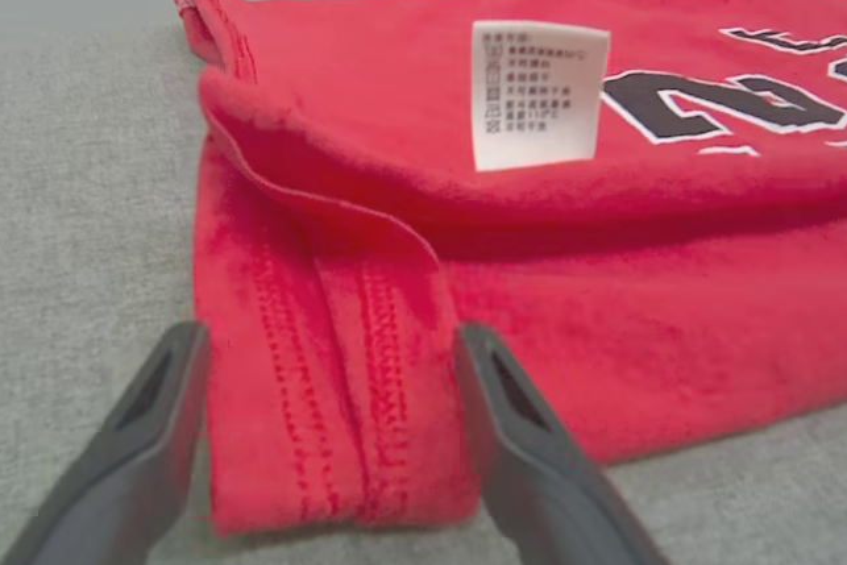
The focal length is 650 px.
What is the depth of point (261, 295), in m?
0.13
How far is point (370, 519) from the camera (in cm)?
10.5
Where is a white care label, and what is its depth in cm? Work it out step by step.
Pixel: (539, 61)
Edge pixels: (540, 23), (540, 165)
Apparent size = 165 - 23 = 142 px
Physical size: about 3.1 cm
Depth = focal length * physical size / apparent size = 650 * 3.1 / 142 = 14.2 cm
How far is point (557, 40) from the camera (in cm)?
12.8
